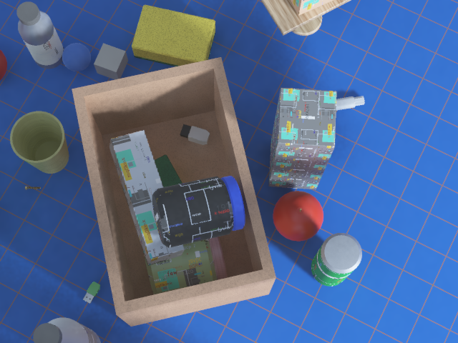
The cup seen at (x=40, y=141) sits 1.24 m from the camera.
Along the camera's viewing axis, the point at (x=221, y=133) is 1.23 m out.
In this image, the cube seen at (x=111, y=61) is behind the jar seen at (x=198, y=210) by roughly 0.22 m.
Out of the point at (x=228, y=127) and the plug seen at (x=349, y=102), closest to the camera is the point at (x=228, y=127).
The point at (x=43, y=302) appears at a camera distance of 1.19 m.
The point at (x=46, y=329) lies at roughly 0.95 m from the camera.
The camera is separated from the point at (x=84, y=65) by 1.26 m.
